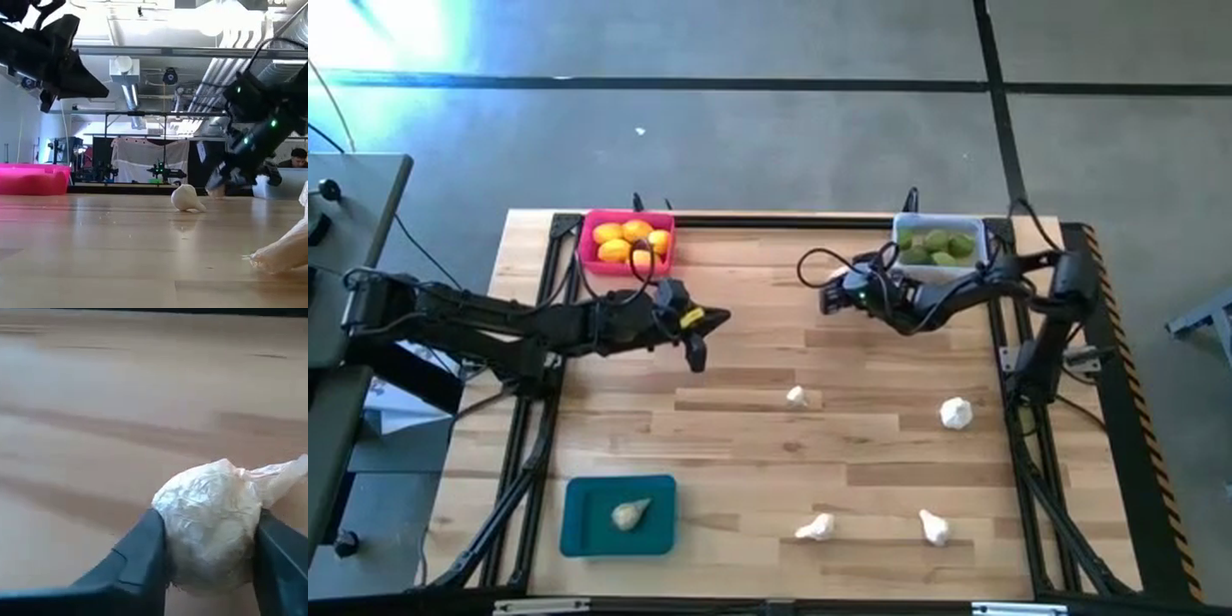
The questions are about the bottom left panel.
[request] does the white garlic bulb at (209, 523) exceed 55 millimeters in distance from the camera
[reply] yes
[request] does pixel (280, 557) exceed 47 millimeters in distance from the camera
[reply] yes
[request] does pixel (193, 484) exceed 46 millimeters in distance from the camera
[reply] yes
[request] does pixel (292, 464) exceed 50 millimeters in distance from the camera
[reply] yes
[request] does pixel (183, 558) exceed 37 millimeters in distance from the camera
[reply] yes
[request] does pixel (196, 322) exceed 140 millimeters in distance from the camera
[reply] yes
